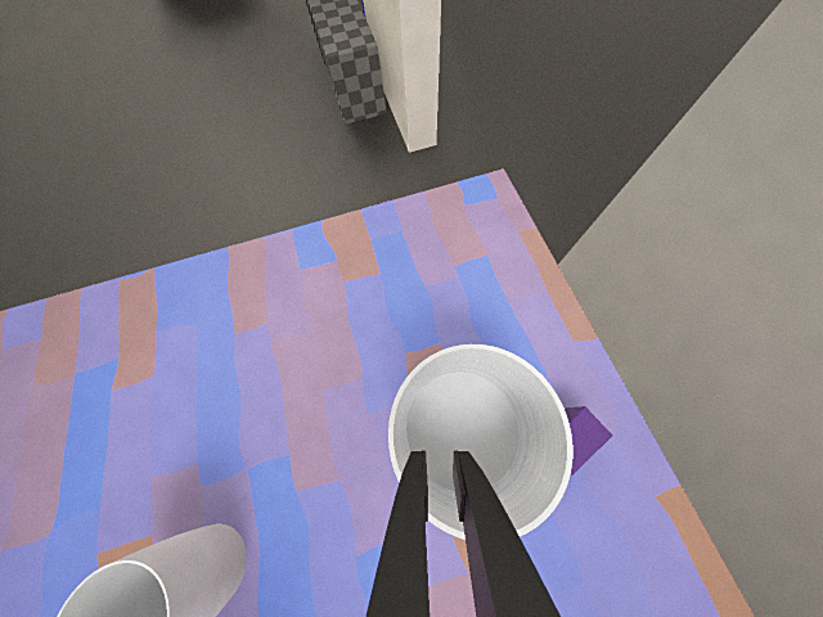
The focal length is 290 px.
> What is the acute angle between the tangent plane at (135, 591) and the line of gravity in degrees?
4
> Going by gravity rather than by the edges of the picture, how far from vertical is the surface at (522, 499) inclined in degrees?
1
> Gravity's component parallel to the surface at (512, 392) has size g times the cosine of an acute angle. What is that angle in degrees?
3
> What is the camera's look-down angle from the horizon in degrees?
69
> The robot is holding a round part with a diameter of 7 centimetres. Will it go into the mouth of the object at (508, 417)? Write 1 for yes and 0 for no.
1
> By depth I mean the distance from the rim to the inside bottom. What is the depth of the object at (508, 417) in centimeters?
11
